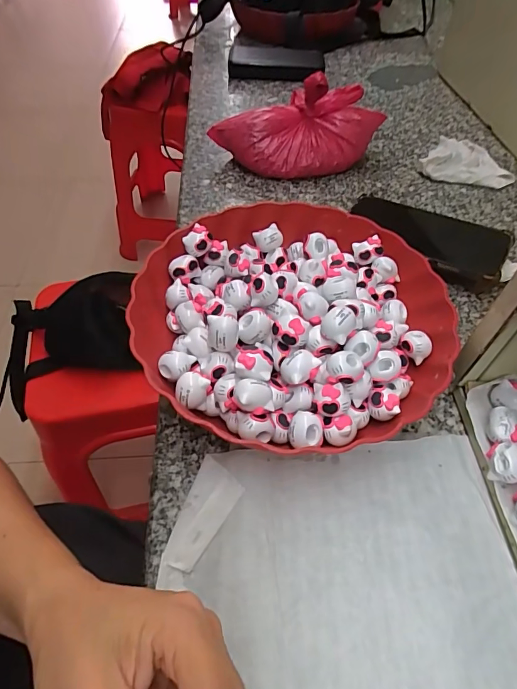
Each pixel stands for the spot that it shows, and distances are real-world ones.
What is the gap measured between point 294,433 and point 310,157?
0.372m

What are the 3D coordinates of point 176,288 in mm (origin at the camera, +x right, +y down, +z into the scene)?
(-68, -46, 351)

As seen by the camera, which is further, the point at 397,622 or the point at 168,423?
the point at 168,423

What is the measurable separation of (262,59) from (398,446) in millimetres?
708

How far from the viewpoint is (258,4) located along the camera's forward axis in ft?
2.675

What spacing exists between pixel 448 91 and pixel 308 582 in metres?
0.803

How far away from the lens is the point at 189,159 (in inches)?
21.64

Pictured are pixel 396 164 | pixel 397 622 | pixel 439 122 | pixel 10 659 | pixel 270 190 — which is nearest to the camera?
pixel 397 622

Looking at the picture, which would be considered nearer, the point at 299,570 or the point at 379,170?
the point at 299,570

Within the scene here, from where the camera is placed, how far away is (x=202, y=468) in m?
0.288

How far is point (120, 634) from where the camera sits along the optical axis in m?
0.162

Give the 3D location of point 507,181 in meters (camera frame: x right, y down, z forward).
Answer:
(0.318, -0.208, 0.536)

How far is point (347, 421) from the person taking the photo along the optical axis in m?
0.277

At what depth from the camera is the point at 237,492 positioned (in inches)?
10.99

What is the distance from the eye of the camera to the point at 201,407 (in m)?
0.289

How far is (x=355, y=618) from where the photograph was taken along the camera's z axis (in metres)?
0.240

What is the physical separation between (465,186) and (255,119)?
27.3cm

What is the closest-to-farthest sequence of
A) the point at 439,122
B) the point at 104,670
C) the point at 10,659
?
the point at 104,670, the point at 10,659, the point at 439,122

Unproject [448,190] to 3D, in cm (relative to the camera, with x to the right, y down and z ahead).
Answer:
(23.6, -19.2, 52.4)

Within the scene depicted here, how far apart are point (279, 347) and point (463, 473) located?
0.154 metres

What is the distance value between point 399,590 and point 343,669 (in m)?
0.052

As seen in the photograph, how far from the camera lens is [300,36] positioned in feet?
2.798

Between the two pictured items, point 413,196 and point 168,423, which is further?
point 413,196
